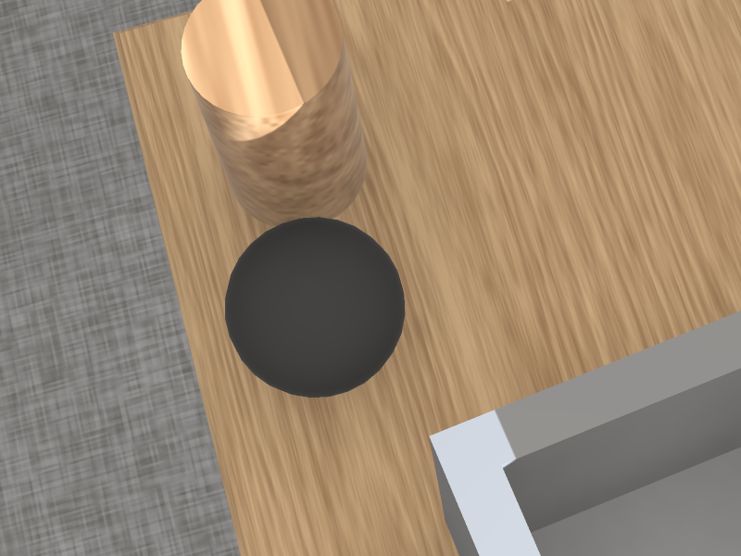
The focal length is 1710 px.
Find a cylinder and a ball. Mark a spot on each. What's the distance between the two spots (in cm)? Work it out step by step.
Cylinder: at (278, 105), depth ~ 37.8 cm
Ball: at (315, 307), depth ~ 38.6 cm
Offset in the image plane ~ 4.5 cm
Depth offset = 38.6 - 37.8 = 0.8 cm
Straight-line distance = sqrt(offset in the image plane**2 + depth offset**2) = sqrt(4.5**2 + 0.8**2) = 4.6 cm
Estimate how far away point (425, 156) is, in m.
0.44
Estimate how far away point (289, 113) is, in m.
0.38
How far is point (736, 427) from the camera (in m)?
0.39
